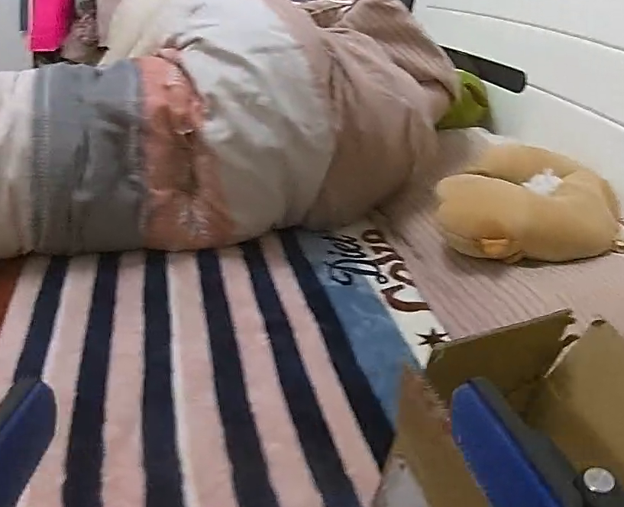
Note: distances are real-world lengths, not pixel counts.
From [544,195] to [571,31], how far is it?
493 millimetres

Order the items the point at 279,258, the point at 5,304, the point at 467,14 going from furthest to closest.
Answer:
the point at 467,14, the point at 279,258, the point at 5,304

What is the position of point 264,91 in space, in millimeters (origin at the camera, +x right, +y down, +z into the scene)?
(-55, -200, 552)

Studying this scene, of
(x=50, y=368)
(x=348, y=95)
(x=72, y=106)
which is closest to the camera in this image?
(x=50, y=368)

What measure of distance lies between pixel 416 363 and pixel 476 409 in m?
0.43

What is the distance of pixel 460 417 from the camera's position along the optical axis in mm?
111

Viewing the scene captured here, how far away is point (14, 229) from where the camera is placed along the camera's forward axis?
507mm

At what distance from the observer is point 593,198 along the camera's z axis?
619mm

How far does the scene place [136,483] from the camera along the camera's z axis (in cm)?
32.8

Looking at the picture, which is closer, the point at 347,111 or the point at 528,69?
the point at 347,111

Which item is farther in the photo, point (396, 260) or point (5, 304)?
point (396, 260)

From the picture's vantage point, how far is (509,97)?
1011mm

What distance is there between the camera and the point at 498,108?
1051 mm

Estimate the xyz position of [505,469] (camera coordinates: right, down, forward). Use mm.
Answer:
(43, 46, 86)

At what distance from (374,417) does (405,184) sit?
1.395ft

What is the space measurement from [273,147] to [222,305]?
0.21m

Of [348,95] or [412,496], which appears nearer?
[412,496]

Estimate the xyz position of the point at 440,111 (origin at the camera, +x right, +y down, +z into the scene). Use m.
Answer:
(0.219, -0.235, 0.739)

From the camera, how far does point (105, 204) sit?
21.69 inches

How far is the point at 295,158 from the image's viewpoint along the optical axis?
594 mm

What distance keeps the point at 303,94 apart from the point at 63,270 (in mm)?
394

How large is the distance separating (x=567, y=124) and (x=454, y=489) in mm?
863

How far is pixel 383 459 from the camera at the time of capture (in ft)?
1.29
